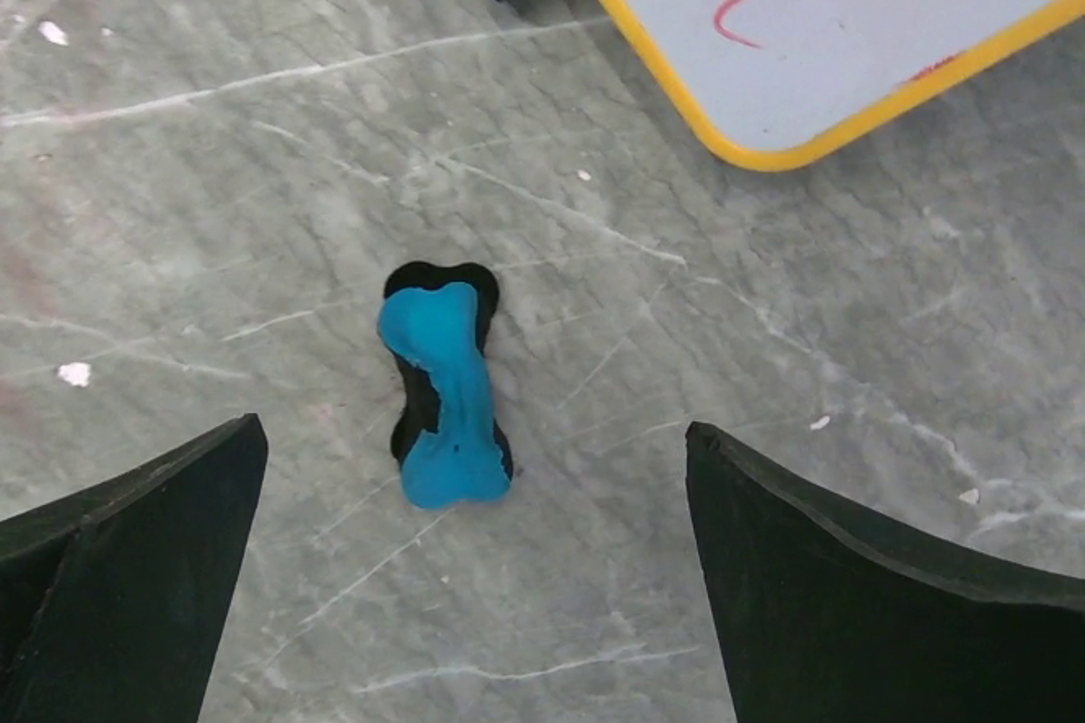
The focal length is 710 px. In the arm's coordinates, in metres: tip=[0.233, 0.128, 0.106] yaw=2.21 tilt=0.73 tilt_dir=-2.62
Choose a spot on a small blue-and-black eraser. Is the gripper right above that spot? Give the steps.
Small blue-and-black eraser: pixel (446, 392)
Spot straight below the gripper: (456, 373)
Offset right in the image: about -0.003 m
Offset up in the image: about -0.006 m
Image right, in the arm's axes = (cos(yaw), sin(yaw)) = (cos(2.21), sin(2.21)) = (-0.597, 0.803)
Image up, in the arm's axes = (-sin(yaw), cos(yaw)) = (-0.803, -0.597)
Move = offset right * image right + offset up * image up = -0.003 * (-0.597, 0.803) + (-0.006) * (-0.803, -0.597) = (0.007, 0.001) m
Target = tip + move = (0.233, 0.128) + (0.007, 0.001) = (0.240, 0.129) m
Distance to move = sqrt(0.007^2 + 0.001^2) = 0.007 m
Lined up (within 0.02 m)? 0.007 < 0.02, so yes
